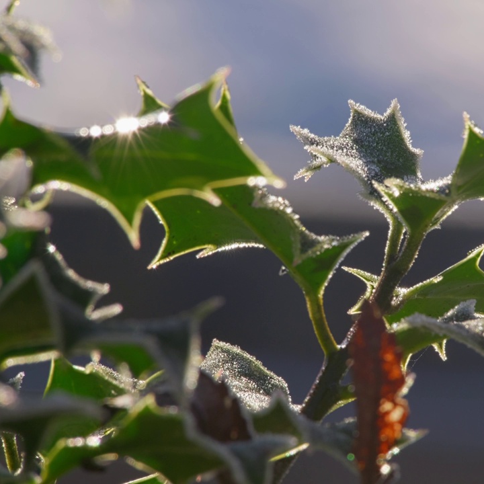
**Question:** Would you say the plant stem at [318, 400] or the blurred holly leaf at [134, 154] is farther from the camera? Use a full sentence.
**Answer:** Looking at the plant stem at [318, 400] and the blurred holly leaf at [134, 154], the one further back is the plant stem.

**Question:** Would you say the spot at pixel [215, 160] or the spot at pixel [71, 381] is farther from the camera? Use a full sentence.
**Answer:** Looking at the spot at pixel [215, 160] and the spot at pixel [71, 381], the one further back is the spot at pixel [71, 381].

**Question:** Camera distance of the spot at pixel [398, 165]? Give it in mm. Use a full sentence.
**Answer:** From the lens, the spot at pixel [398, 165] is about 218 millimetres away.

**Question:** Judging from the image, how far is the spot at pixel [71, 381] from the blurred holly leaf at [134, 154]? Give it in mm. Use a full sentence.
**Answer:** As the crow flies, the spot at pixel [71, 381] to the blurred holly leaf at [134, 154] is 60 millimetres.

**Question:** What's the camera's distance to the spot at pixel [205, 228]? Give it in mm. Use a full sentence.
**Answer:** From the viewpoint of this photo, the spot at pixel [205, 228] is 197 millimetres away.

